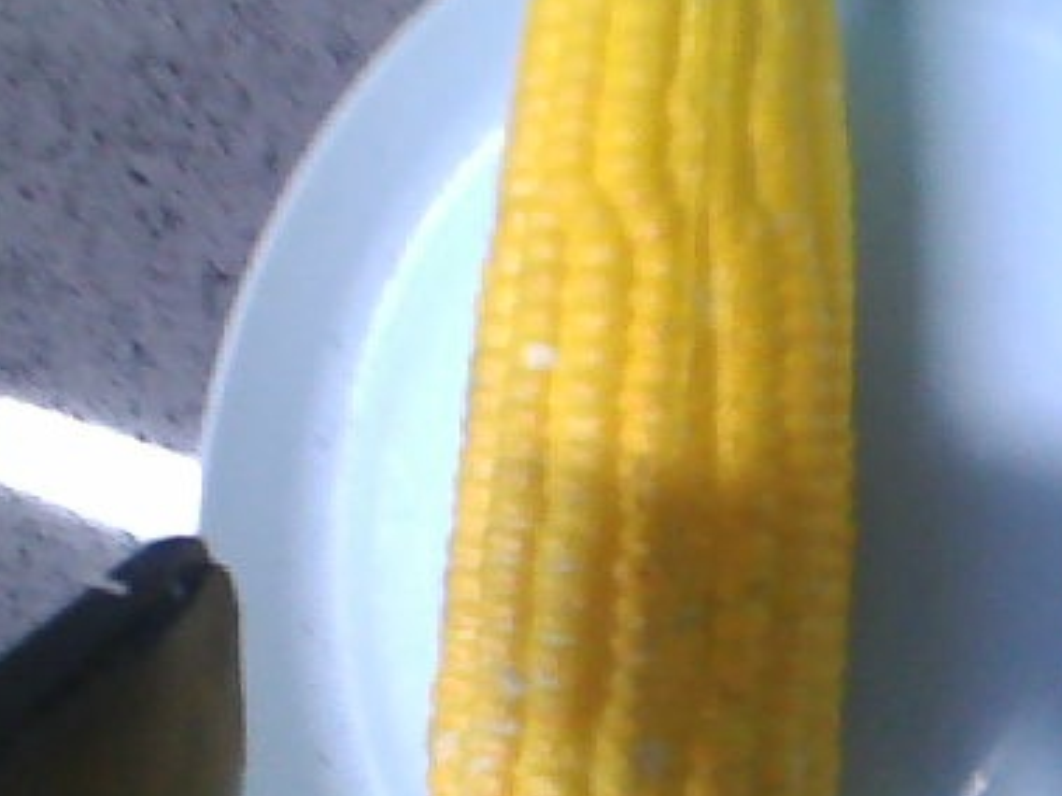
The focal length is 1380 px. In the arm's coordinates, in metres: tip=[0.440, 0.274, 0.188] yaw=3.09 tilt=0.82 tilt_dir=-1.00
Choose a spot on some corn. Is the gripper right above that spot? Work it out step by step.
Corn: pixel (645, 595)
Spot straight below the gripper: (863, 627)
Offset right in the picture: about -0.016 m
Offset up in the picture: about 0.003 m
Picture right, in the arm's axes = (cos(yaw), sin(yaw)) = (cos(3.09), sin(3.09)) = (-0.999, 0.052)
Picture up, in the arm's axes = (-sin(yaw), cos(yaw)) = (-0.052, -0.999)
Move = offset right * picture right + offset up * picture up = -0.016 * (-0.999, 0.052) + 0.003 * (-0.052, -0.999) = (0.016, -0.004) m
Goal = tip + move = (0.440, 0.274) + (0.016, -0.004) = (0.456, 0.270) m
Distance to move = sqrt(0.016^2 + (-0.004)^2) = 0.016 m
Lined up (within 0.02 m)? 0.016 < 0.02, so yes
